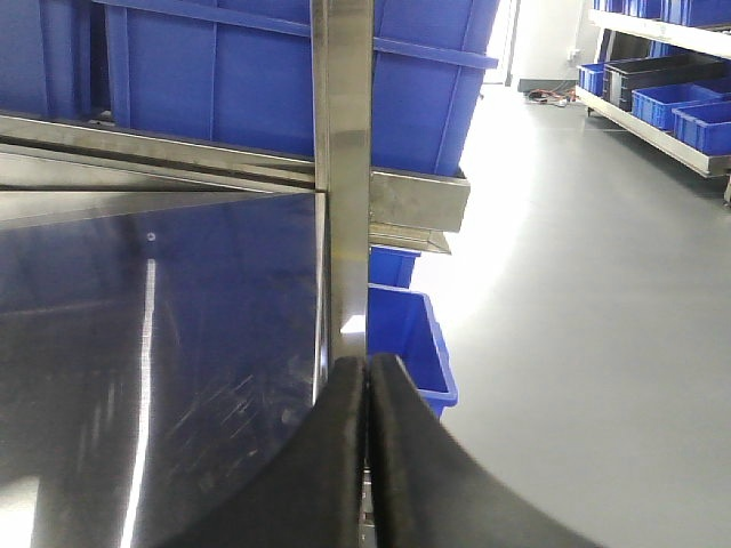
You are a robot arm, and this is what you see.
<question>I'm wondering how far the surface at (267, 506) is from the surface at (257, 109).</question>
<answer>About 68.3 cm</answer>
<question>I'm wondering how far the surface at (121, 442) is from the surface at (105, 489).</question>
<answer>About 3.1 cm</answer>
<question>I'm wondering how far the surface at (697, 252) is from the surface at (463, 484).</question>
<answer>About 258.7 cm</answer>
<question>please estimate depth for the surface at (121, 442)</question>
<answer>About 30.7 cm</answer>
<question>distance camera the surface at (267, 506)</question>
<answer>About 6.6 cm</answer>
